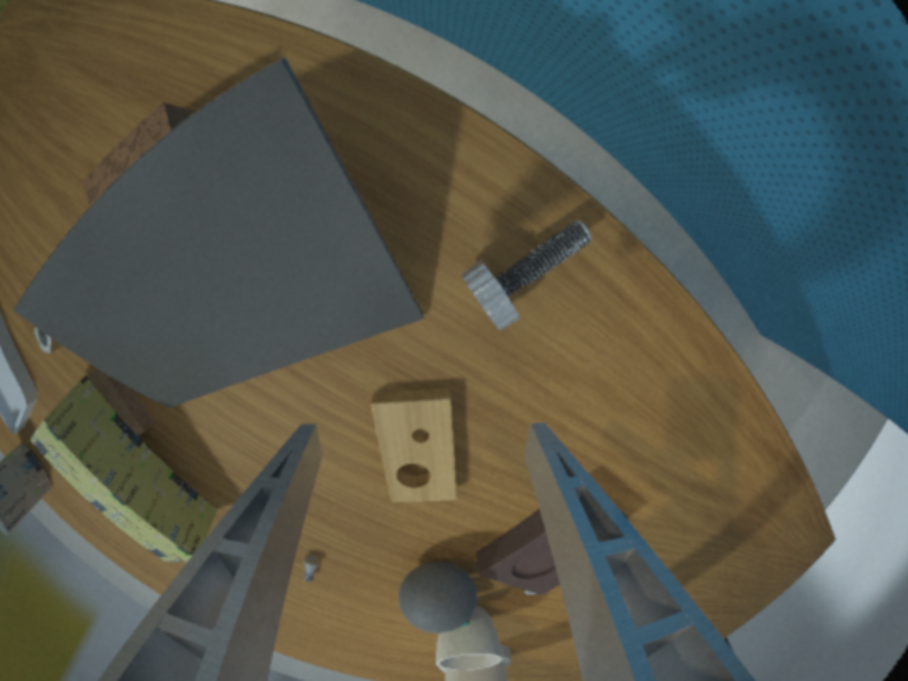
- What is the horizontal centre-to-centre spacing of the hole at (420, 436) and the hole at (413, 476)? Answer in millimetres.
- approx. 29 millimeters
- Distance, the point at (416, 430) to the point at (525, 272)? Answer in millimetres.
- approx. 97 millimeters
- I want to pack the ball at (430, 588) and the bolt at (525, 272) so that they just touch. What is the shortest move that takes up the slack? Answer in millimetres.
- approx. 173 millimeters
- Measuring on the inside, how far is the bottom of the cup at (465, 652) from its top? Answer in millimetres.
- approx. 51 millimeters
